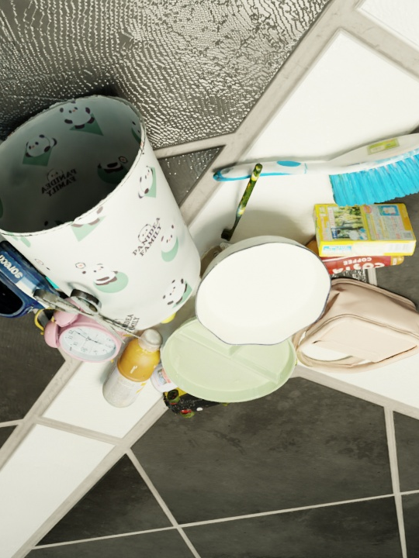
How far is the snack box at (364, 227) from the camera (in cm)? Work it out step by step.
Opposite edges: (315, 234), (413, 232)
Real size across the view ≈ 14.6 cm
Size in pixels = √((413 - 315)² + (234 - 232)²) = 98 px
Focal length ≈ 710 px
Distance = focal length × real size / size in pixels = 710 × 14.6 / 98 = 105.8 cm
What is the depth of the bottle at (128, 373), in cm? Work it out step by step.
Opposite edges: (156, 329), (113, 406)
Real size across the view ≈ 15.9 cm
Size in pixels = √((156 - 113)² + (406 - 329)²) = 88 px
Distance = focal length × real size / size in pixels = 710 × 15.9 / 88 = 128.3 cm
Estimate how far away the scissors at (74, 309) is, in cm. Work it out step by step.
Opposite edges: (33, 293), (135, 337)
Real size across the view ≈ 14.7 cm
Size in pixels = √((135 - 33)² + (337 - 293)²) = 111 px
Distance = focal length × real size / size in pixels = 710 × 14.7 / 111 = 94.0 cm
